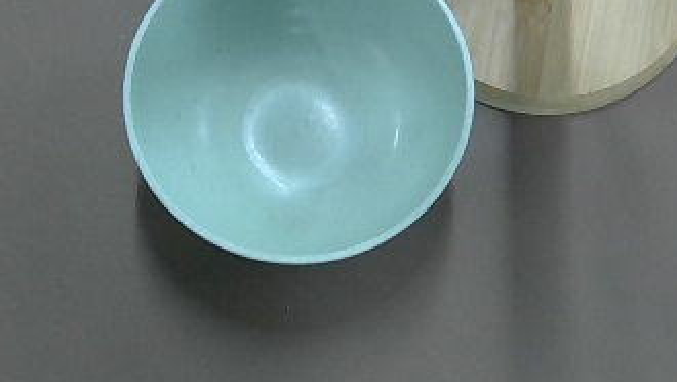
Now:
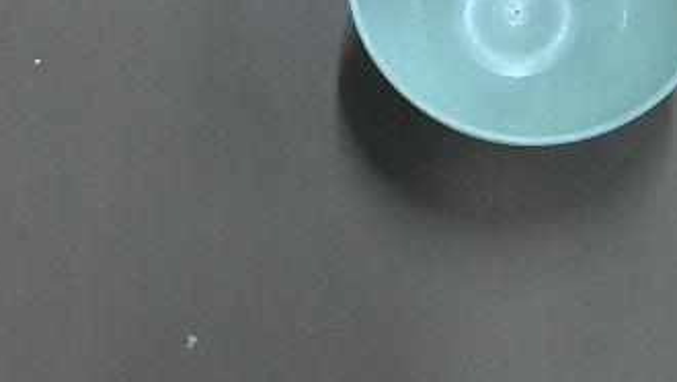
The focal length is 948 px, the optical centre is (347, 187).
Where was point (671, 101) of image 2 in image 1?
[446, 208]
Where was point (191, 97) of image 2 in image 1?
out of view
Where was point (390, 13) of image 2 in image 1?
[176, 139]
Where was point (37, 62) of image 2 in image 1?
out of view
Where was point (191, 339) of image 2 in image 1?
out of view
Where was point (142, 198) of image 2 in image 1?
out of view
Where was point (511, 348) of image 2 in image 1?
out of view
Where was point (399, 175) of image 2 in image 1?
[199, 290]
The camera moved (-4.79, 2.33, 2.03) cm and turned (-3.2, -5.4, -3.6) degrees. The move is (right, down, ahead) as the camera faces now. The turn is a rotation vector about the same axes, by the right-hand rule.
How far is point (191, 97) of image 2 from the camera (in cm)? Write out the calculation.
In image 1: out of view, so can't triangulate
Depth: about 40.3 cm
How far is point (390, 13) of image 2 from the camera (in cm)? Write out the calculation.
In image 1: (176, 139)
Lens distortion: small
Corrected for the turn = (176, 139) rotated by (3.2, 5.4, 3.6) degrees = (271, 79)
Parallax in x = 271 - 390 = -119 px
Pixels from centre = 271 - 347 = -76 px
Depth = (focal length * move right - pixels from centre * move ahead) / parallax = (948 * (-4.79) - (-76) * 2.03) / (-119) = (-4540.92 - (-154.28)) / (-119) = -4386.64 / (-119) = 36.9 cm
